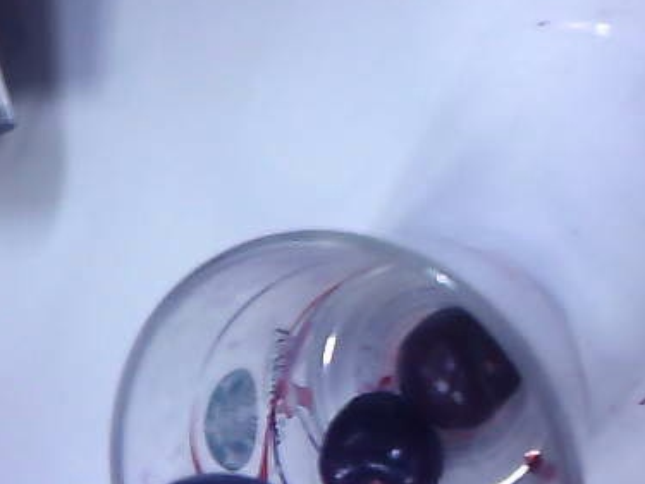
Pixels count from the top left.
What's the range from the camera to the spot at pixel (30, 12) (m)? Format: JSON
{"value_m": 0.253}
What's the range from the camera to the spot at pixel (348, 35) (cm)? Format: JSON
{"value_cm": 21.8}
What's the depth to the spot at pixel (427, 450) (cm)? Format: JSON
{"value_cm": 18.3}
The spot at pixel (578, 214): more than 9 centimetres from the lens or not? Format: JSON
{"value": true}
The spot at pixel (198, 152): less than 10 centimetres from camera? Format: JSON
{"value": false}
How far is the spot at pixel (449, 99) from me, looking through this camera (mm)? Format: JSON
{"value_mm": 208}
